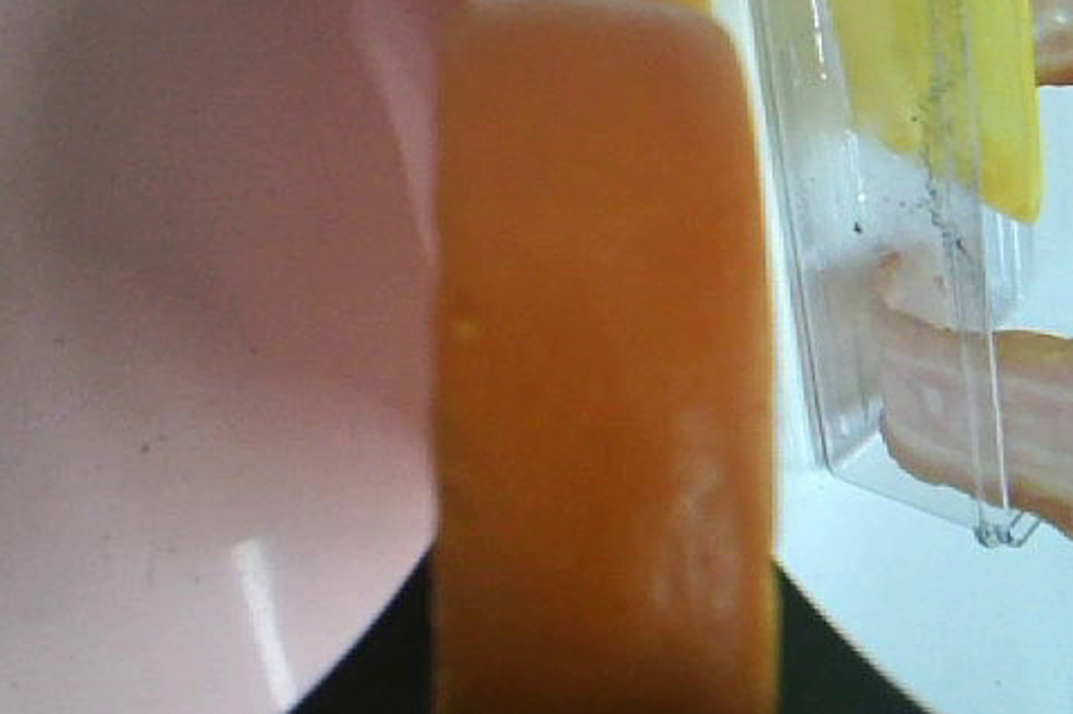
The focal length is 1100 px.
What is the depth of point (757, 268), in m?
0.07
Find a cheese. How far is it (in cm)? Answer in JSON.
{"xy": [607, 625], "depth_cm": 6.5}
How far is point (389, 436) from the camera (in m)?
0.18
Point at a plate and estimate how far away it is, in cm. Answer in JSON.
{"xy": [158, 14], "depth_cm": 14.8}
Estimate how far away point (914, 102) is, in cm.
23.2
